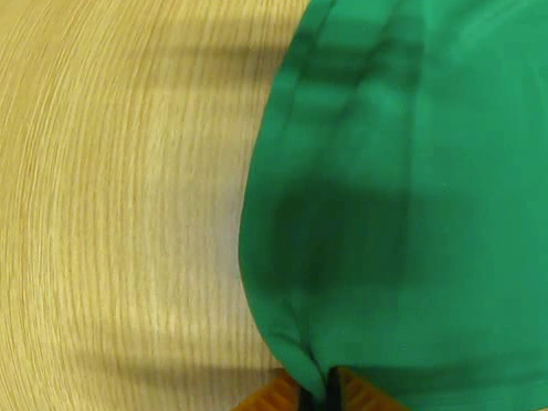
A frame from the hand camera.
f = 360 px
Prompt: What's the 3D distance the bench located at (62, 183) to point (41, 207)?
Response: 1.7 cm.

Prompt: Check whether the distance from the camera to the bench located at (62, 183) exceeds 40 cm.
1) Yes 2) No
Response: 2

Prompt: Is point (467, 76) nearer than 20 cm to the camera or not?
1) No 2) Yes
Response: 2

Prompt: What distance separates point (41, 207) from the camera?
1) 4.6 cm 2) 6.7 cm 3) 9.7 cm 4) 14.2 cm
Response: 4

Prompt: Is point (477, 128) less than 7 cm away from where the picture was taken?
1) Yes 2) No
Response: 2

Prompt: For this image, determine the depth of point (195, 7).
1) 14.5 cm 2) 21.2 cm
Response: 1

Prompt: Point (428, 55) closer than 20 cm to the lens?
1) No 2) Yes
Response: 2

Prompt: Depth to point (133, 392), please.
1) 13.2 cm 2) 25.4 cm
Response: 1

